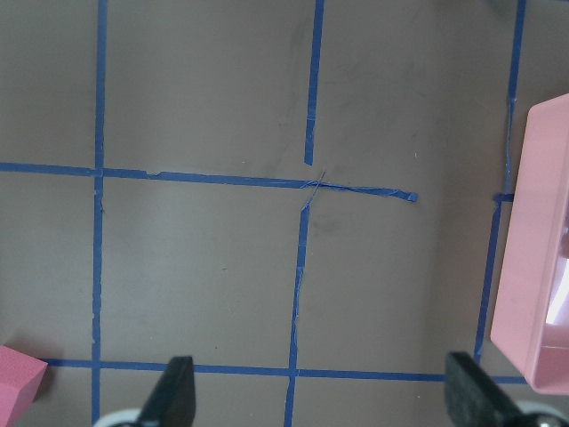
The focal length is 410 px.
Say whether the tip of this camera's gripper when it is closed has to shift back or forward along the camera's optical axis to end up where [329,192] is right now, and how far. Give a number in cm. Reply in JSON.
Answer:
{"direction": "forward", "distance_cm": 33.2}

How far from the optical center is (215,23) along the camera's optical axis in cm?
46.3

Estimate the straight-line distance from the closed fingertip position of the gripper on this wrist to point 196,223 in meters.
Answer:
0.355

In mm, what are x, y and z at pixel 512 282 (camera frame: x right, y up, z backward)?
(266, -79, -482)

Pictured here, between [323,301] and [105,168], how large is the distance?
303mm

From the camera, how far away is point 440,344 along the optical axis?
523mm

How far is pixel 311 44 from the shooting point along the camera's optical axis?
1.540ft

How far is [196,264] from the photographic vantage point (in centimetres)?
49.8

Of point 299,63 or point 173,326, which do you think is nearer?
point 299,63

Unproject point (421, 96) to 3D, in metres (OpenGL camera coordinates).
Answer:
(0.159, 0.138, -0.482)

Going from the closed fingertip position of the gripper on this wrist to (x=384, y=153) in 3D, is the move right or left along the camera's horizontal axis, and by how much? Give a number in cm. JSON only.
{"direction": "right", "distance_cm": 10.5}

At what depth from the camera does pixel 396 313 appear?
1.690 feet

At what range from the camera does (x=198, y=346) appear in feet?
1.676

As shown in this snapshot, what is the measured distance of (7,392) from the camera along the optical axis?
442 millimetres

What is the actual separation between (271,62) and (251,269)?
0.795ft

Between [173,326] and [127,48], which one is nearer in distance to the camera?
[127,48]

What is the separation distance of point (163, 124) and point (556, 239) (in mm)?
434

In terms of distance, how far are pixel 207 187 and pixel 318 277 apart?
0.173 metres

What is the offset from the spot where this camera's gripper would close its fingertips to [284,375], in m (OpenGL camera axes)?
(-0.014, -0.145, -0.360)

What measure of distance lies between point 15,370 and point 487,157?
60.4 centimetres

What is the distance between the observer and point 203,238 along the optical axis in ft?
1.621

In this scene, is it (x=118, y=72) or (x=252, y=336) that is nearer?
(x=118, y=72)

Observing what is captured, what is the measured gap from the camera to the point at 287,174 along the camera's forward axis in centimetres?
48.8

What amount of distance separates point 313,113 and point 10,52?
0.347 metres

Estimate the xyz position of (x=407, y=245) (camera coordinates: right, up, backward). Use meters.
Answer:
(0.149, -0.037, -0.504)
